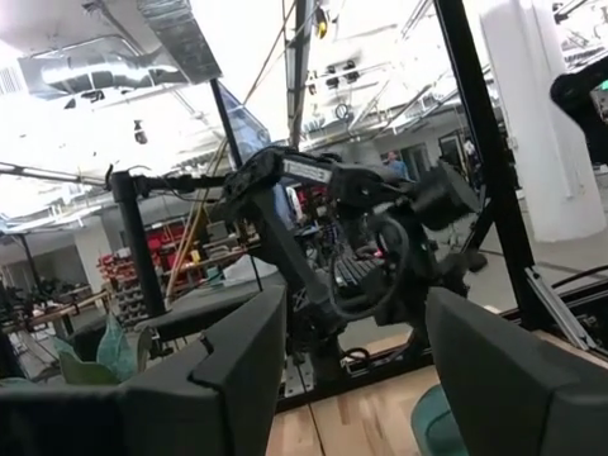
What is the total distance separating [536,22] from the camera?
3.259 metres

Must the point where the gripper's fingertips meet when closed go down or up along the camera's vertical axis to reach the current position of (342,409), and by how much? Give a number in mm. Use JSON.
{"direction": "down", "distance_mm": 264}

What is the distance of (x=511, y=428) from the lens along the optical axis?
0.066 meters

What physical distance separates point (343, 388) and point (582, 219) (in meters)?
3.425

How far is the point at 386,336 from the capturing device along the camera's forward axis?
83.8 cm

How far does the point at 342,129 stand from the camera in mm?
5229

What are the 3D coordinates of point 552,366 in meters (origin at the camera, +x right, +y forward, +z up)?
(0.039, 0.062, -0.022)

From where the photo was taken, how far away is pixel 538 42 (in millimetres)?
3257

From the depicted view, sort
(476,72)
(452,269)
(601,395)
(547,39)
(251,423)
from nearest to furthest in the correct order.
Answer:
(601,395) < (251,423) < (452,269) < (476,72) < (547,39)

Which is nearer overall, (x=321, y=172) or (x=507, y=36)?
(x=321, y=172)

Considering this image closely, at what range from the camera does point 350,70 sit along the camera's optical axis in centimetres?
510.7

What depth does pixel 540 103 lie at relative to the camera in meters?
3.273

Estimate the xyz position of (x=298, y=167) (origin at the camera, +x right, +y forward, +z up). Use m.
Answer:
(-0.008, 0.628, 0.091)

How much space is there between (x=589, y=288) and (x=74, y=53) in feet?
13.880

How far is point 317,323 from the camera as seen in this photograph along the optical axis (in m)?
0.654

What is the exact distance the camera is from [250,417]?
0.235 ft

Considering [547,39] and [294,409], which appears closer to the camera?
[294,409]

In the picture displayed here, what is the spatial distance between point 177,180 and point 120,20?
3.043m

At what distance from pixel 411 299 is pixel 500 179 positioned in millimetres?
300

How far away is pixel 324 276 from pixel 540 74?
11.424 ft

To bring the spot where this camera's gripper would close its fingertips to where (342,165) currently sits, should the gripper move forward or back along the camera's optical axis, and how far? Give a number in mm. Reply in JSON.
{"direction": "forward", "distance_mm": 481}

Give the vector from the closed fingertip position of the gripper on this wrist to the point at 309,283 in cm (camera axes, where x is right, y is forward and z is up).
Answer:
(-0.5, 55.3, -6.9)

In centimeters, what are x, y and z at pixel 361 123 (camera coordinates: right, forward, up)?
(73.3, 518.9, 132.1)

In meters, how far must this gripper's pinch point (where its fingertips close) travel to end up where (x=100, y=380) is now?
0.534

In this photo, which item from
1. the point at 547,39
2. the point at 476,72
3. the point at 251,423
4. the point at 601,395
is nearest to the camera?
the point at 601,395

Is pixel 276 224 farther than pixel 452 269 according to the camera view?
Yes

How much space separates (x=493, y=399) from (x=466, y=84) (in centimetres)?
67.4
